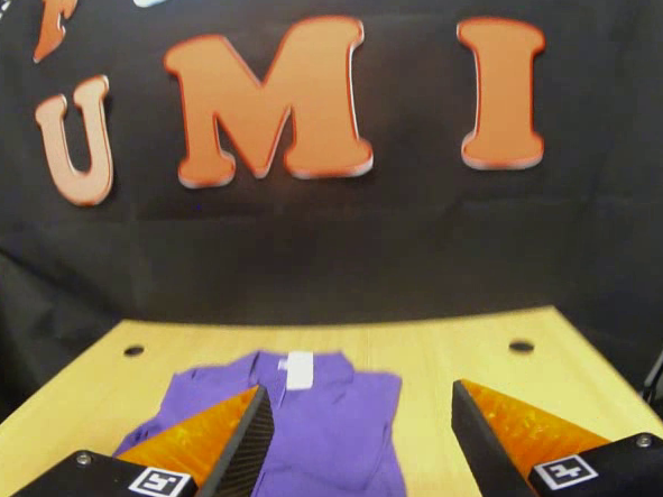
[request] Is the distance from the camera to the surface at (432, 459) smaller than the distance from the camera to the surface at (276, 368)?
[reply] yes
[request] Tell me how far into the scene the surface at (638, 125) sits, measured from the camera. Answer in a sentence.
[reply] From the viewpoint of this photo, the surface at (638, 125) is 46.8 cm away.
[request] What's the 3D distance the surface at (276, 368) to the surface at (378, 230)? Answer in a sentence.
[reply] The distance of the surface at (276, 368) from the surface at (378, 230) is about 34.3 cm.
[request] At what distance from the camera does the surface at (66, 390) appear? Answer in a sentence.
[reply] Along the camera's viewing axis, the surface at (66, 390) is 52.2 cm out.
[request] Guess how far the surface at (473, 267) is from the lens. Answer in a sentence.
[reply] The camera is separated from the surface at (473, 267) by 67.4 cm.
